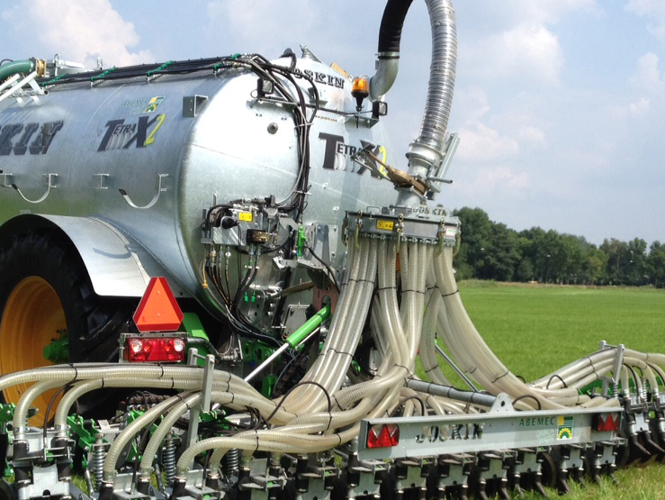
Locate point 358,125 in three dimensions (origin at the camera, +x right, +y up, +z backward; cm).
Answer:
(19, 89, -680)

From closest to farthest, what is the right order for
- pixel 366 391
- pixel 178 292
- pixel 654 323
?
pixel 366 391, pixel 178 292, pixel 654 323

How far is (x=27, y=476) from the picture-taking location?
400 cm

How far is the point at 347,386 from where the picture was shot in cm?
551

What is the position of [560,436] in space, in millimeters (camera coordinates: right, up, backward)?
(1336, -1092, -5412)

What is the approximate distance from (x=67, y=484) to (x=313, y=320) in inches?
89.3

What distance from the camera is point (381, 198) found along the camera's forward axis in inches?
273

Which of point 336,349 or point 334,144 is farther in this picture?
point 334,144

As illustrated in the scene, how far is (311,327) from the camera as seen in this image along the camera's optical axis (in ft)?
19.4

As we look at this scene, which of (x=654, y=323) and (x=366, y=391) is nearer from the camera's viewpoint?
(x=366, y=391)

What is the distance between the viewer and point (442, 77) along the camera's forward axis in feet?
20.4

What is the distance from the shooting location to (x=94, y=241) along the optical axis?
603cm

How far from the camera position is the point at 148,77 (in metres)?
7.00

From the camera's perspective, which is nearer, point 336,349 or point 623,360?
point 336,349

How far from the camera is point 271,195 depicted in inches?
245

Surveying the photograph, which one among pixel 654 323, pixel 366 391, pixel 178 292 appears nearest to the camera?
pixel 366 391

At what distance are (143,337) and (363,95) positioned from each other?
2.39 metres

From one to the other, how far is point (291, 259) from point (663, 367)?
9.59 feet

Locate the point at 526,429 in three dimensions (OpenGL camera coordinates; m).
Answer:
(1.10, -1.02, -5.25)

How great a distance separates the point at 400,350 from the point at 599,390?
2.01 metres

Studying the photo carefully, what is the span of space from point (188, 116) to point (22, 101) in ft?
8.50

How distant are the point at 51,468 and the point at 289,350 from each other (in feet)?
8.18

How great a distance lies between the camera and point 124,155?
253 inches
